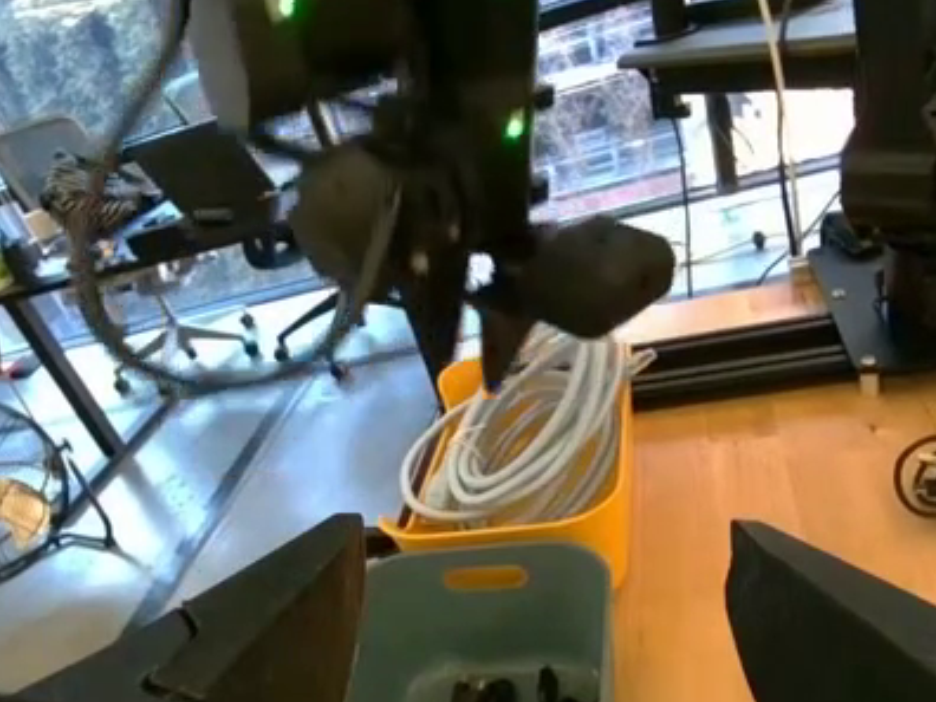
In the wrist image, what vertical offset does the teal bin seen at (476, 613) have from the end effector's pointing axis?
Answer: down: 7.4 in
You're trying to reach the yellow bin seen at (596, 528). Move left or right?
Answer: right
Sideways, where's the teal bin seen at (476, 613) compared to the fingertips?
Answer: left: 0.3 in
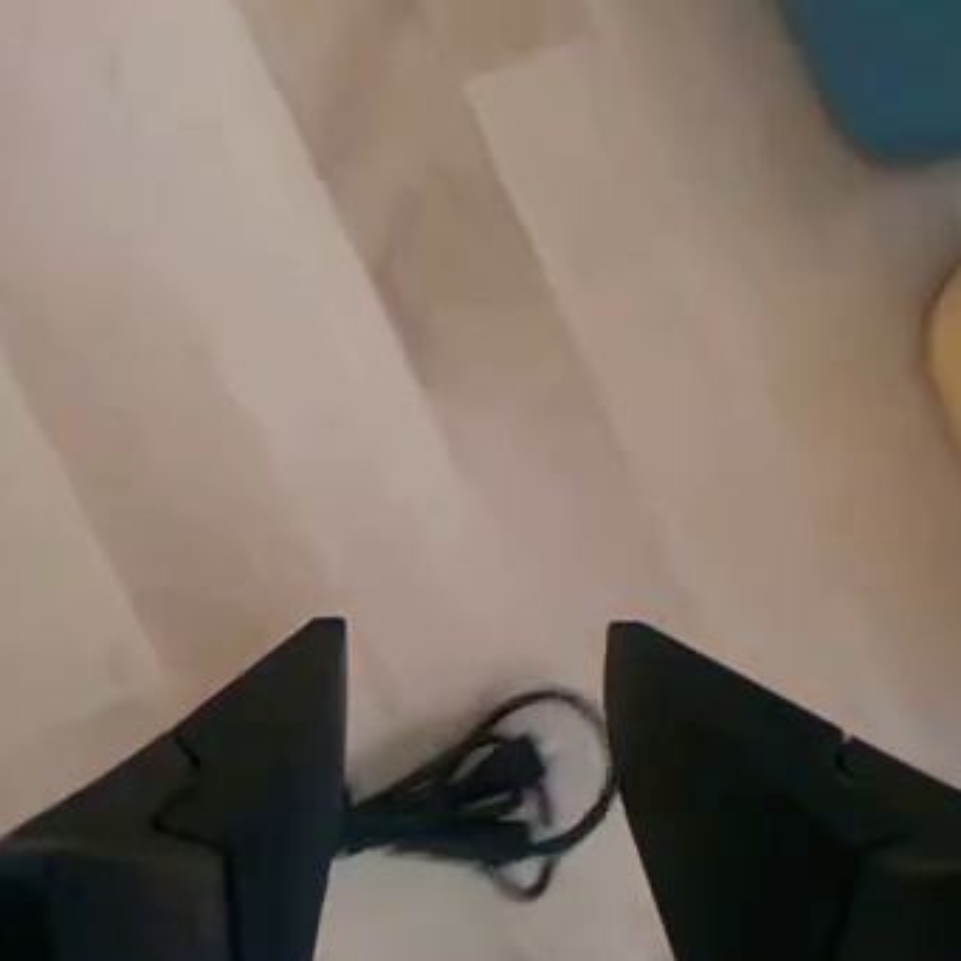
In the wrist image, what vertical offset does the dark teal bin seen at (951, 74) have from the end effector's pointing axis?
Answer: up: 3.0 in
You're trying to reach the dark teal bin seen at (951, 74). Move left or right?
Answer: right
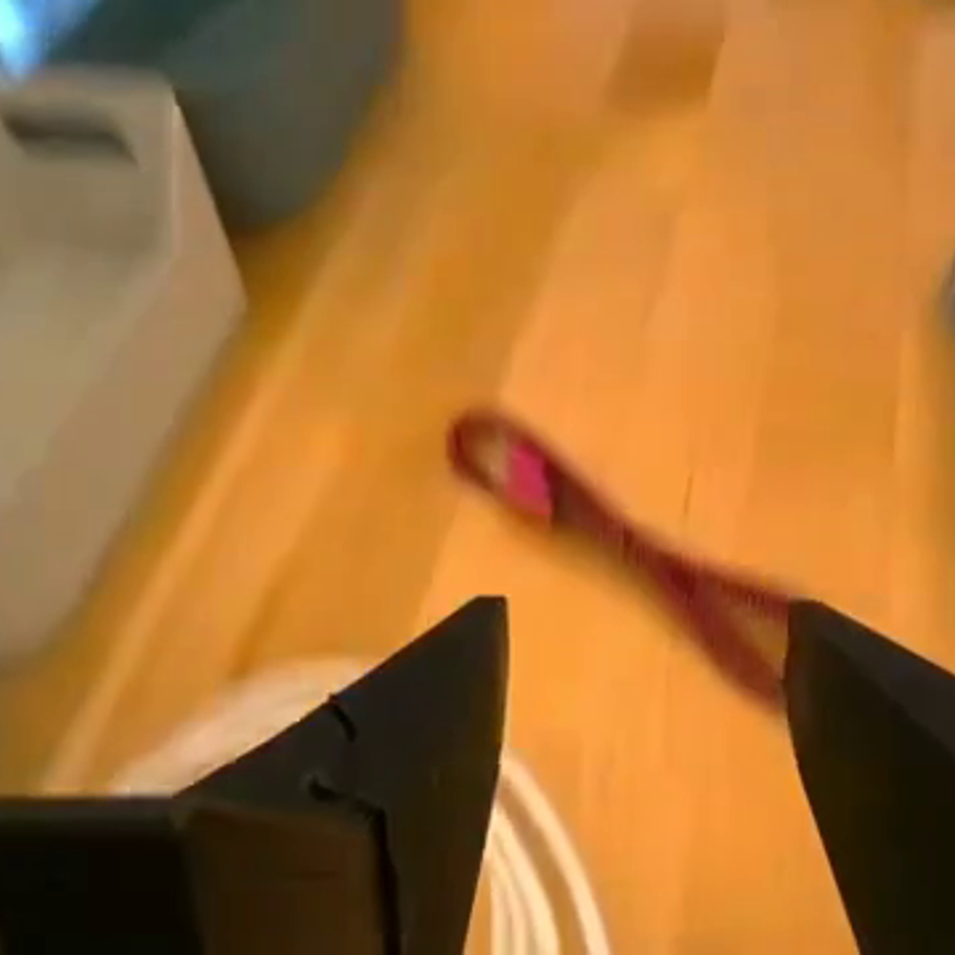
In the wrist image, what vertical offset does the teal bin seen at (274, 67) have from the end effector's pointing axis?
Answer: up: 3.6 in
You're trying to reach the teal bin seen at (274, 67). Move left or right?
Answer: left
